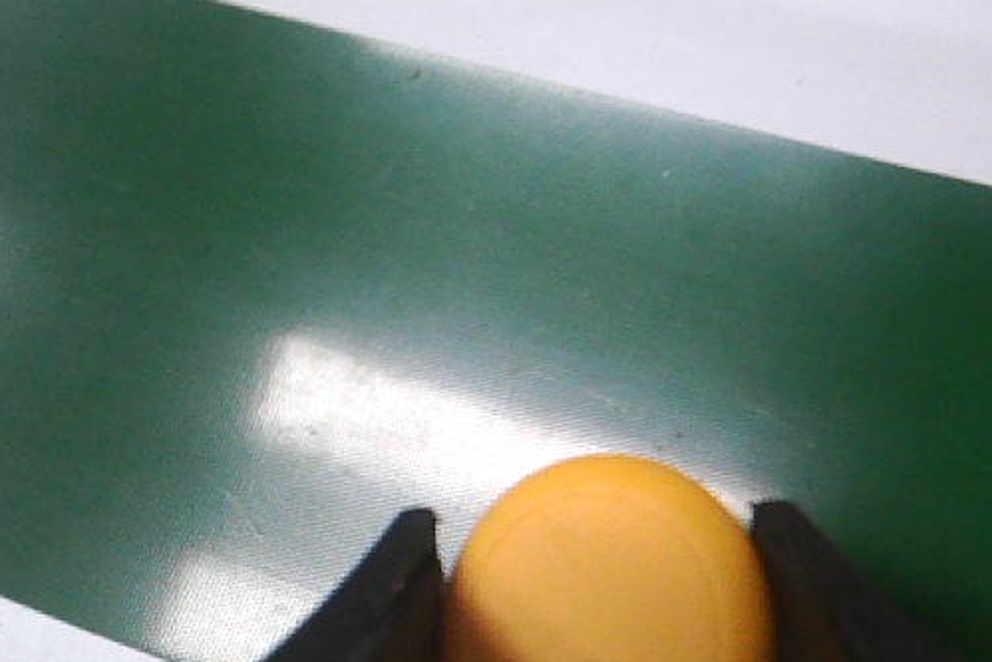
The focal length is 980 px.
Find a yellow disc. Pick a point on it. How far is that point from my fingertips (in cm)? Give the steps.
Where the fingertips would meet: pixel (617, 583), depth ≈ 11.7 cm
Yellow disc: pixel (609, 637), depth ≈ 9.6 cm
Ahead = object depth − fingertip depth = 9.6 − 11.7 = -2.1 cm
Right of the fingertips ≈ -0.1 cm
Down from the fingertips ≈ 0.0 cm
Total distance = √(ahead² + right² + down²) = √((-2.1)² + (-0.1)² + 0.0²) = 2.1 cm
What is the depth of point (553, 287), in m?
0.220
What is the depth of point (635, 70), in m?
0.310
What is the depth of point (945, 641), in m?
0.193
